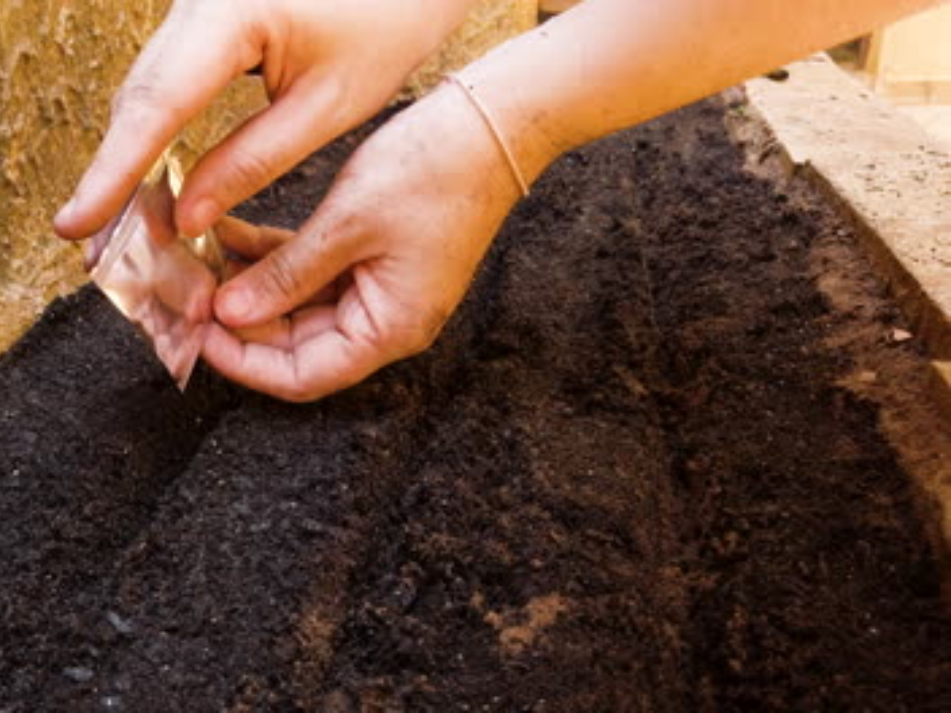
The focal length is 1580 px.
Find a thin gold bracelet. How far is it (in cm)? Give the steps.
Location: (493, 130)
Edges: (455, 74), (528, 193)
Size in the image = √((528 − 455)² + (193 − 74)²) = 140 px
Physical size ≈ 4.9 cm
Depth = focal length × physical size / size in the image = 1580 × 4.9 / 140 = 55.3 cm
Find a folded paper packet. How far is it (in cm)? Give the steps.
Location: (160, 271)
Edges: (139, 185), (185, 387)
Size in the image = √((185 − 139)² + (387 − 185)²) = 207 px
Physical size ≈ 7.2 cm
Depth = focal length × physical size / size in the image = 1580 × 7.2 / 207 = 55.0 cm
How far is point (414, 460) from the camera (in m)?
0.58
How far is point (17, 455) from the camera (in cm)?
57.1
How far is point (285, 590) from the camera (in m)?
0.51
